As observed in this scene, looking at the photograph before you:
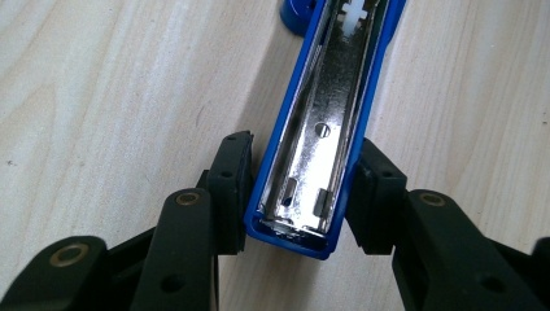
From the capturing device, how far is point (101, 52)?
0.374ft

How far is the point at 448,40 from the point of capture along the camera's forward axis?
132 millimetres

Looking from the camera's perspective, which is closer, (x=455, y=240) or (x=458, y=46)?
(x=455, y=240)

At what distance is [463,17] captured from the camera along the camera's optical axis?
13.4cm

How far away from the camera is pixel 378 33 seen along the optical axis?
0.273ft

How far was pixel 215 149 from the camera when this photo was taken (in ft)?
0.374

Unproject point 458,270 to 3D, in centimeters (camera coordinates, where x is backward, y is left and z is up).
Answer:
(-4.7, -3.1, -1.9)

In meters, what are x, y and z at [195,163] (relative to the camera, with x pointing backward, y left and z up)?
(-0.112, 0.032, -0.003)

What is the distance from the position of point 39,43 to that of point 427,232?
0.489 feet

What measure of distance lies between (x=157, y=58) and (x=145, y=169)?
0.046 metres

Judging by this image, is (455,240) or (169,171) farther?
(169,171)

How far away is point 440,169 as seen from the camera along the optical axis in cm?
12.3

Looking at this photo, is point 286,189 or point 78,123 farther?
point 78,123

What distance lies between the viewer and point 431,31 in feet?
0.431

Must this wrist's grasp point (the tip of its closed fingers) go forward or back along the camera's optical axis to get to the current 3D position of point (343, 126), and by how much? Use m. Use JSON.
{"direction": "back", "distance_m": 0.032}

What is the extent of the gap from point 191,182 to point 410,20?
123 millimetres

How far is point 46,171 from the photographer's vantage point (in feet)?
0.348

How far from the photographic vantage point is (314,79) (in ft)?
0.269

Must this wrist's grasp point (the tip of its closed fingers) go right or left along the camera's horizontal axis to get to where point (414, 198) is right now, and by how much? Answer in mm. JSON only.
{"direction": "right", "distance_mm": 23}

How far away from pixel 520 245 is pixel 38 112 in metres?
0.208

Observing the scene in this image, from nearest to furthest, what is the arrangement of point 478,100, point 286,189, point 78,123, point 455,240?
point 455,240
point 286,189
point 78,123
point 478,100

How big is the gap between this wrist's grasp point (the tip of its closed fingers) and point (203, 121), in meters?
0.043

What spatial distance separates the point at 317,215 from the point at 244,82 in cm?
6.9

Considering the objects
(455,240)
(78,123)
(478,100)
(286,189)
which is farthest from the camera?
(478,100)

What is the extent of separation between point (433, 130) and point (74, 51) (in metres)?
0.156

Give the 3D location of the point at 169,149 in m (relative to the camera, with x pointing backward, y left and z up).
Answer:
(-0.112, 0.042, 0.002)

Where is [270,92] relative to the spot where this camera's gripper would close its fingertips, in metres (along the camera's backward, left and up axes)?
(-0.008, 0.012, 0.029)
